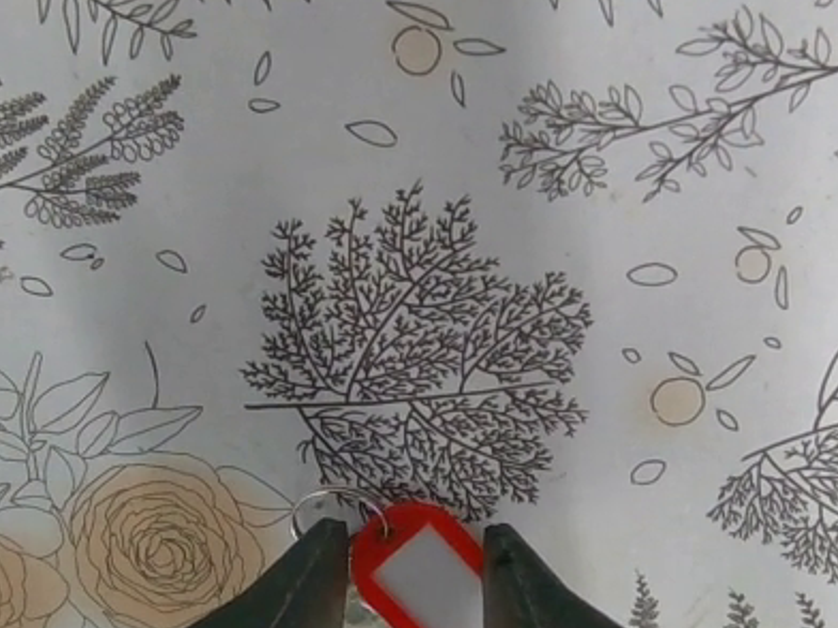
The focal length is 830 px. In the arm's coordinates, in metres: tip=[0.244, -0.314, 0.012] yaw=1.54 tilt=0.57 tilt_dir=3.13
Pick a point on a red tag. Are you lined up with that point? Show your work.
Red tag: at (415, 558)
Spot straight below the gripper: (403, 540)
Error right in the picture ≈ 0.002 m
Error up in the picture ≈ -0.004 m
Picture right, in the arm's axes = (cos(yaw), sin(yaw)) = (cos(1.54), sin(1.54)) = (0.031, 1.000)
Picture up, in the arm's axes = (-sin(yaw), cos(yaw)) = (-1.000, 0.031)
Move = error right × picture right + error up × picture up = 0.002 × (0.031, 1.000) + (-0.004) × (-1.000, 0.031) = (0.004, 0.002) m
New position = tip + move = (0.244, -0.314) + (0.004, 0.002) = (0.248, -0.312) m
Distance to move = √(0.004² + 0.002²) = 0.004 m
Lined up (within 0.02 m)? 0.004 < 0.02, so yes
